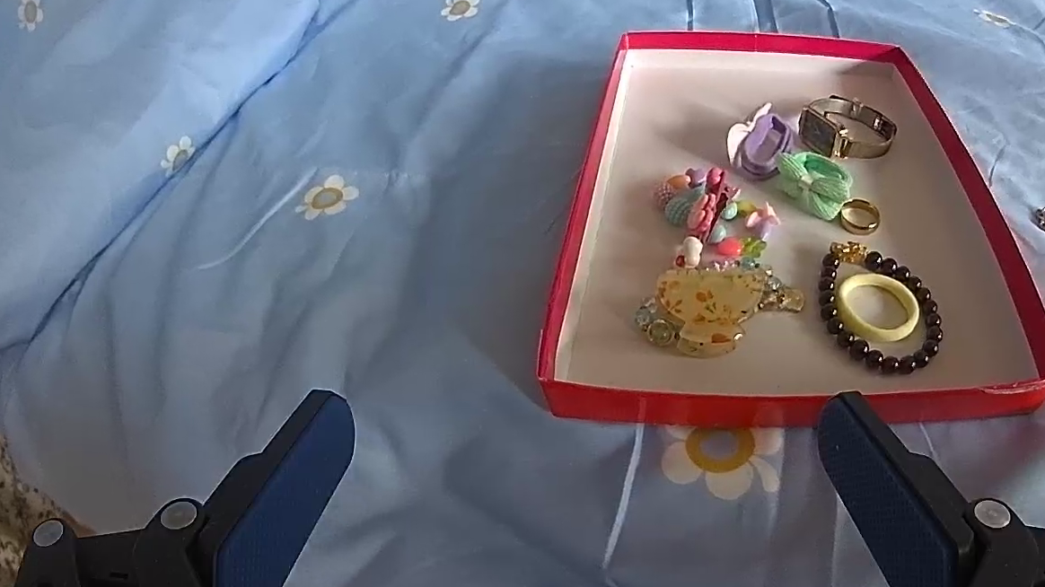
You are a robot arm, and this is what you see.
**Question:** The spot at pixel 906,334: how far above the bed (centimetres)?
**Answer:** 1.5 centimeters

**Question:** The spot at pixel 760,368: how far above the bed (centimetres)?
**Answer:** 1.6 centimeters

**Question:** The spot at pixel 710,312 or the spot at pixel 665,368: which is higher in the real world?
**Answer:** the spot at pixel 710,312

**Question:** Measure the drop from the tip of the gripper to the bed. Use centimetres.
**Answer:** 9.8 centimeters

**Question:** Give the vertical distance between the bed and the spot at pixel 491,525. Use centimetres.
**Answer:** 0.0 centimeters

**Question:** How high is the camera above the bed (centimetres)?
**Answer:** 21.4 centimeters

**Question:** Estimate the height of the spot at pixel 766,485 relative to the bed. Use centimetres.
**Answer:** 1.6 centimeters

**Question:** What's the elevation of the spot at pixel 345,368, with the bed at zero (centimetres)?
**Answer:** 0.0 centimeters

